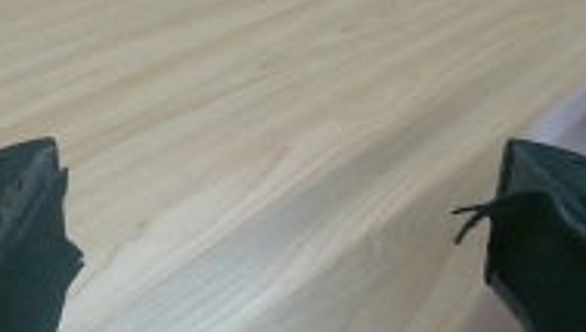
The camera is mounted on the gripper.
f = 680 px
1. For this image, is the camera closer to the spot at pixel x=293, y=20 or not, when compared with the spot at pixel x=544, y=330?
No
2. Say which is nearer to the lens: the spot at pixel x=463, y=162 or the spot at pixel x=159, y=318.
spot at pixel x=159, y=318
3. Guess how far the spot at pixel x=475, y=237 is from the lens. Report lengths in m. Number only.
0.356
